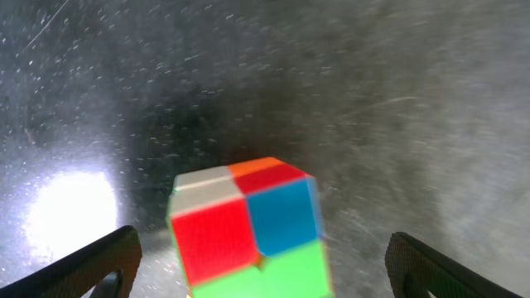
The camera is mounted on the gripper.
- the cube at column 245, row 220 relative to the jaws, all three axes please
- 6 mm left, 10 mm up and 3 mm back
